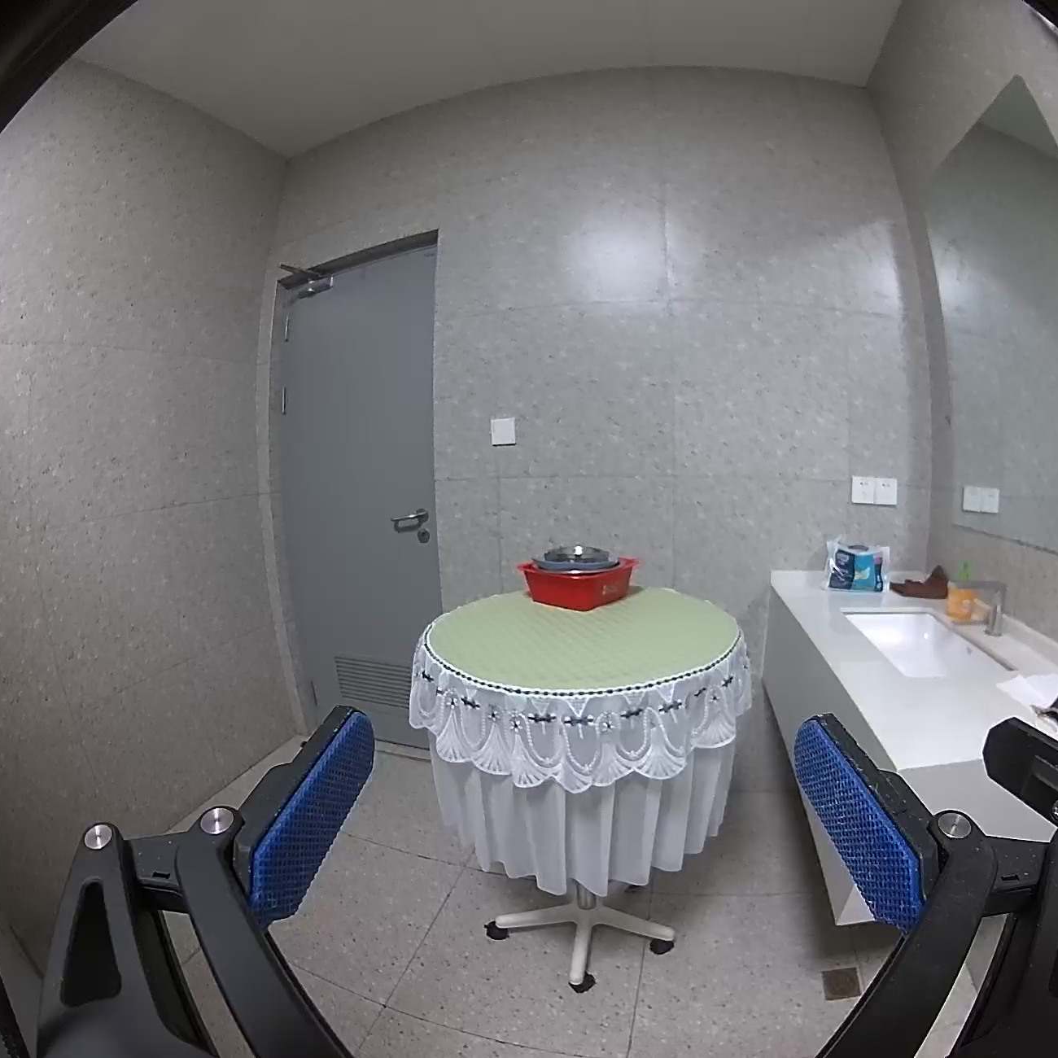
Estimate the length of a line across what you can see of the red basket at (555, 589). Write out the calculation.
Real size ~ 23.7 cm
Edges: (527, 587), (629, 583)
Size in the image = sqrt((629 - 527)**2 + (587 - 583)**2) = 102 px
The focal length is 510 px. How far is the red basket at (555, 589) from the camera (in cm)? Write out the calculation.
Distance from the camera = focal length * real size / size in the image = 510 * 23.7 / 102 = 118.5 cm
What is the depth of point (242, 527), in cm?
176.0
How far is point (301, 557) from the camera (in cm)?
193.9
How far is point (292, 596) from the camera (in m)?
1.988
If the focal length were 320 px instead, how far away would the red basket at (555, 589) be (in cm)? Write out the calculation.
Distance from the camera = focal length * real size / size in the image = 320 * 23.7 / 102 = 74.4 cm
